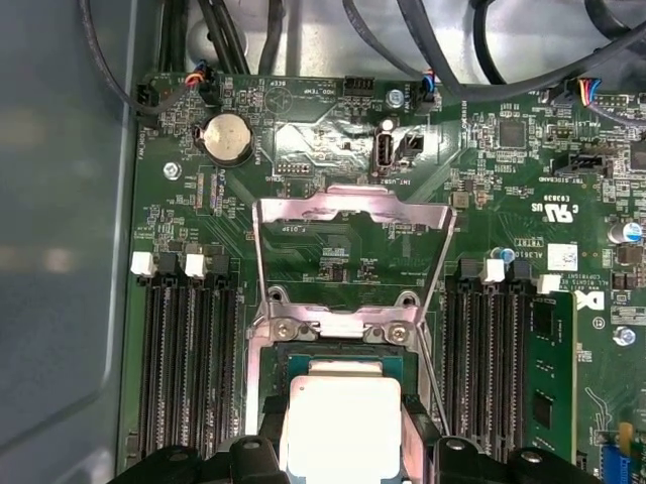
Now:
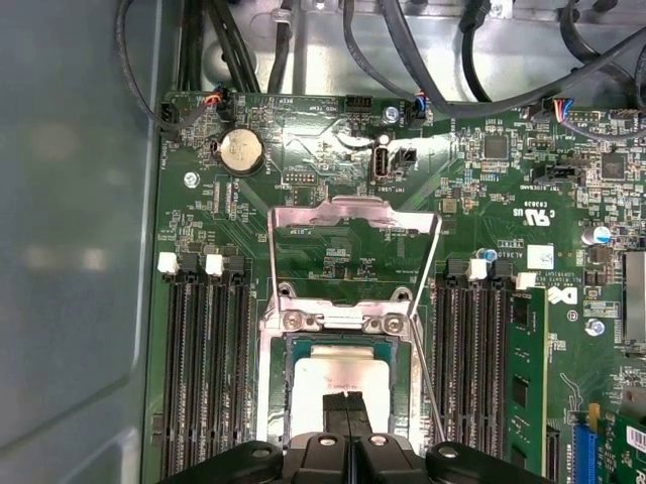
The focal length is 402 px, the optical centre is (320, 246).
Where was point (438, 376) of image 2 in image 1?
[449, 391]
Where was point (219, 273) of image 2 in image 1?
[201, 275]
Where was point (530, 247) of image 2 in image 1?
[551, 246]
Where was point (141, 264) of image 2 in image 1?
[114, 266]
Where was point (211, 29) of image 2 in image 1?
[196, 6]
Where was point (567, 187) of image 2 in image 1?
[592, 179]
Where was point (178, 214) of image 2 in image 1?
[156, 209]
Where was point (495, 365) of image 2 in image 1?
[512, 379]
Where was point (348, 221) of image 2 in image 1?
[348, 217]
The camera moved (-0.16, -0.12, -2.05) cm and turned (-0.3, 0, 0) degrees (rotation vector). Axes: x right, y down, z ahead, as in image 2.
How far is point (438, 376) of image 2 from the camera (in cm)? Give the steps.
In image 1: (449, 391)
Lens distortion: small
Without the rotation = (449, 391) rotated by (0.3, 0, 0) degrees = (449, 389)
Disparity in y = 389 - 376 = 13 px
Pixels from centre = 389 - 246 = 143 px
Depth = (focal length * move down - pixels from centre * move ahead) / disparity = (402 * (-0.12) - 143 * (-2.05)) / 13 = (-48.24 - (-293.15)) / 13 = 244.91 / 13 = 18.8 cm
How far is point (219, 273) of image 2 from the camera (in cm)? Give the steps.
In image 1: (201, 275)
Lens distortion: small
Without the rotation = (201, 275) rotated by (0.3, 0, 0) degrees = (201, 273)
Disparity in x = 201 - 219 = -18 px
Pixels from centre = 201 - 320 = -119 px
Depth = (focal length * move right - pixels from centre * move ahead) / disparity = (402 * (-0.16) - (-119) * (-2.05)) / (-18) = (-64.32 - 243.95) / (-18) = -308.27 / (-18) = 17.1 cm
